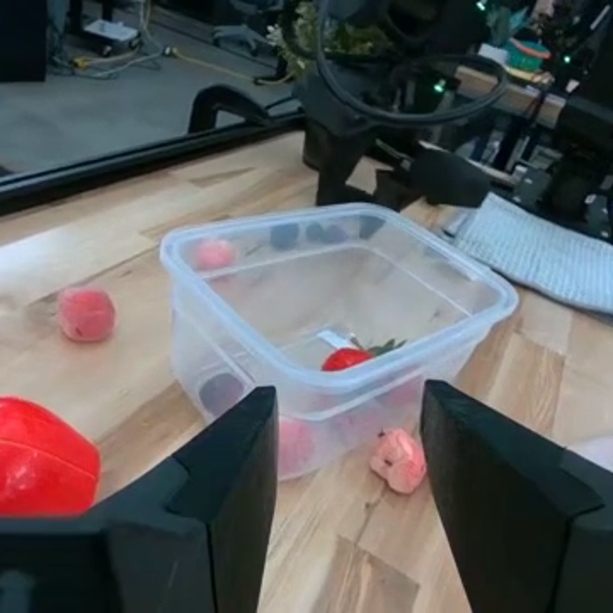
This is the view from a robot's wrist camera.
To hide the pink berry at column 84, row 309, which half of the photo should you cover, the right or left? left
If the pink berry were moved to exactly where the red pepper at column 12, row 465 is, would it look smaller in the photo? no
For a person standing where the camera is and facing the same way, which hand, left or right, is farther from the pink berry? right
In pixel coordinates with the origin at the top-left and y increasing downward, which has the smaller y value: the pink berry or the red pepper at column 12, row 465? the pink berry
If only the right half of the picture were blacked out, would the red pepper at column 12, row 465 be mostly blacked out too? no
